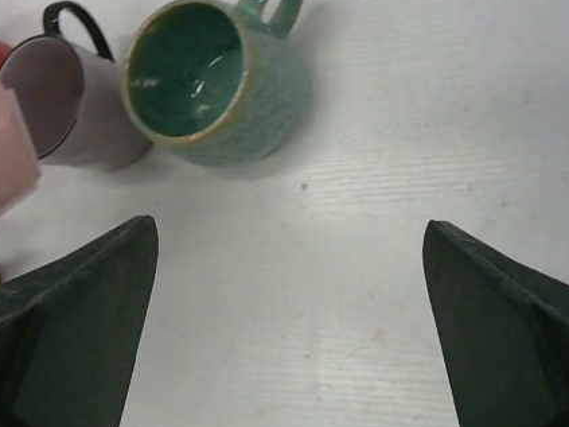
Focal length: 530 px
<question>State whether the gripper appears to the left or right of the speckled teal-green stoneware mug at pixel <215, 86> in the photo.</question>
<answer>Right</answer>
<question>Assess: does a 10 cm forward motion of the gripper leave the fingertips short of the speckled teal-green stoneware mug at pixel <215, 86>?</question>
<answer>Yes</answer>
